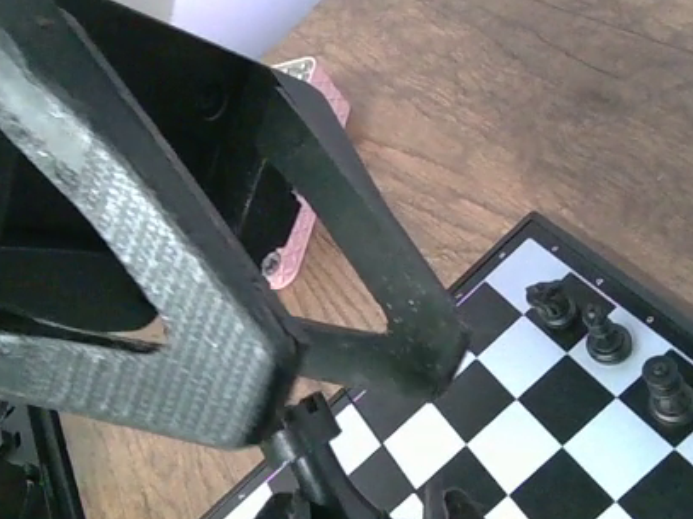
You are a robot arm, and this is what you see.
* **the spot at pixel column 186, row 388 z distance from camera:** 79 millimetres
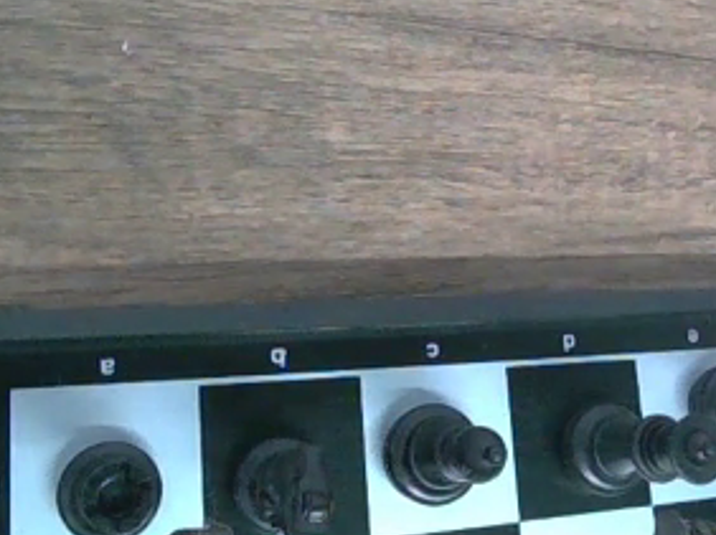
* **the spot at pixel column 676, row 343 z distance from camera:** 221 millimetres
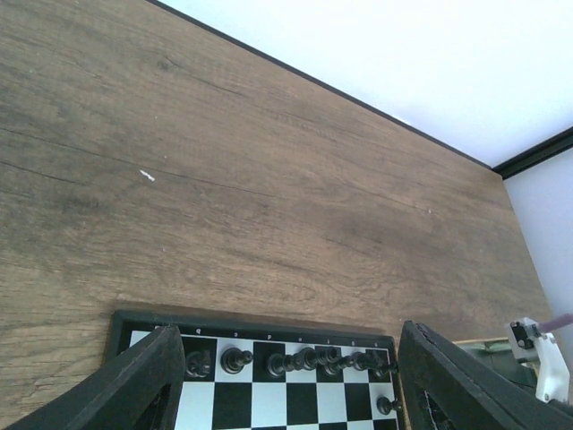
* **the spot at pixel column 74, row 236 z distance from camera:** 268 millimetres
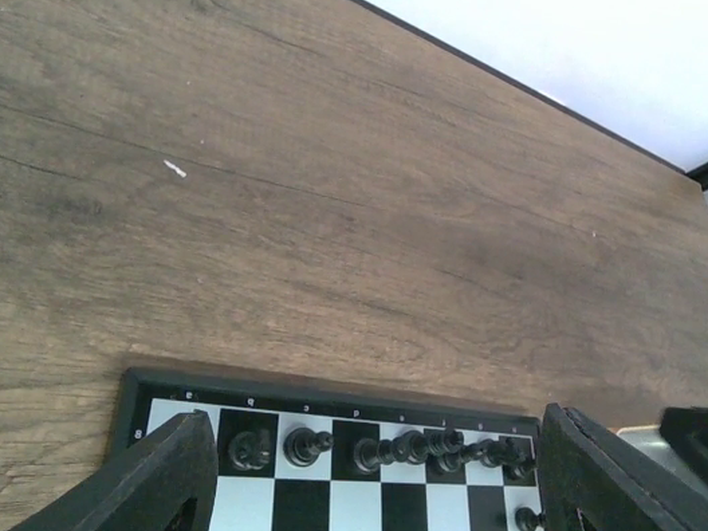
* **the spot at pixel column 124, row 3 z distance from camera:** 350 millimetres
